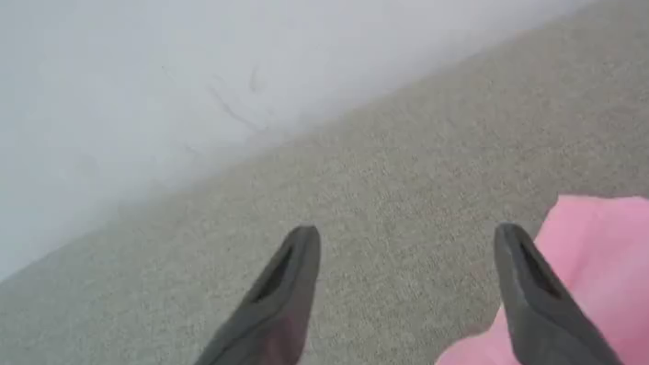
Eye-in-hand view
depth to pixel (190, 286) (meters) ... 0.30
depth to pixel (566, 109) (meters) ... 0.24
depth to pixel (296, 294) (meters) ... 0.09
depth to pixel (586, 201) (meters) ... 0.19
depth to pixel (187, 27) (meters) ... 0.39
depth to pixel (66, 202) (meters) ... 0.50
